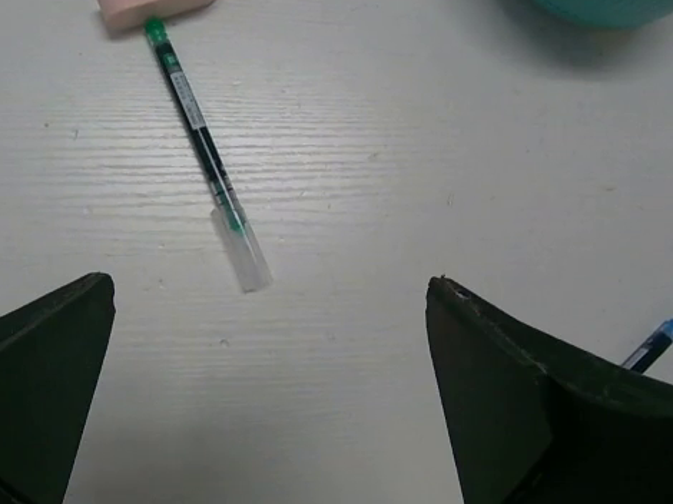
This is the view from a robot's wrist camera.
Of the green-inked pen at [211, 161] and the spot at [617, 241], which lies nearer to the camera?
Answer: Closer: the green-inked pen at [211, 161]
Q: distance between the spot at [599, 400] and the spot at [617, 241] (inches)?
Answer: About 11.8 in.
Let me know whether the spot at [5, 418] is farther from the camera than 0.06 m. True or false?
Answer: True
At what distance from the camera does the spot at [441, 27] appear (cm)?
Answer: Close to 31.6 cm.
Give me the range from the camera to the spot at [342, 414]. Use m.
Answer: The camera is 0.289 m from the spot at [342, 414].
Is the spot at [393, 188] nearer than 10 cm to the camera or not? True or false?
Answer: False
